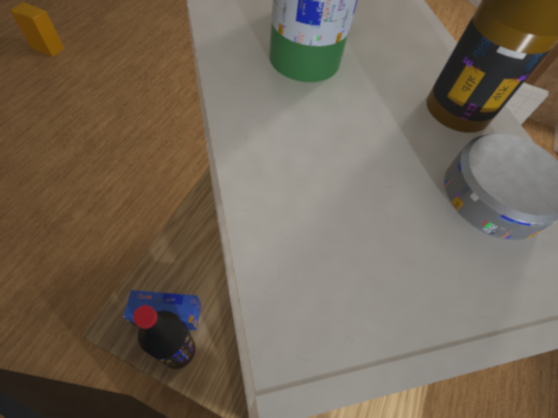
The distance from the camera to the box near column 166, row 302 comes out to 74 centimeters.
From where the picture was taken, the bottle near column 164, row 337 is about 57 centimeters away.
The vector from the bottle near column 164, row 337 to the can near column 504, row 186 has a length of 52 centimeters.
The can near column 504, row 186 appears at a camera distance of 25 centimeters.
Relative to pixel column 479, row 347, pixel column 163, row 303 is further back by 51 centimeters.
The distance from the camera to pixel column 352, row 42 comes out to 39 centimeters.
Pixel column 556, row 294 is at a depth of 25 centimeters.
